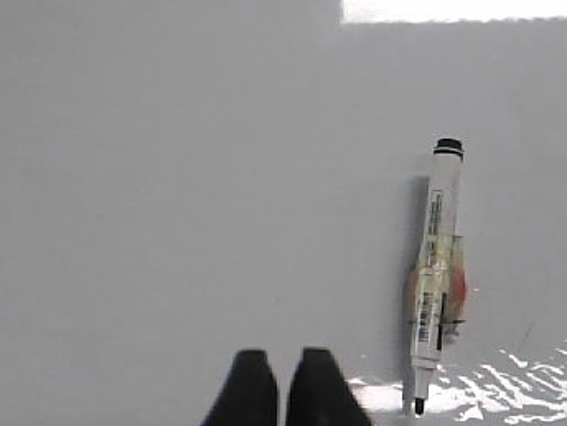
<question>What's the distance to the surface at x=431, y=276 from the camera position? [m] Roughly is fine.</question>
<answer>0.40 m.</answer>
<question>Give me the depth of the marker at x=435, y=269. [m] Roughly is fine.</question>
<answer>0.40 m.</answer>
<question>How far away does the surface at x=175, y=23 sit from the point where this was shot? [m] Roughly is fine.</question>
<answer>0.46 m.</answer>
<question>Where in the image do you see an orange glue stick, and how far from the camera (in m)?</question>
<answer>Not in the image.</answer>
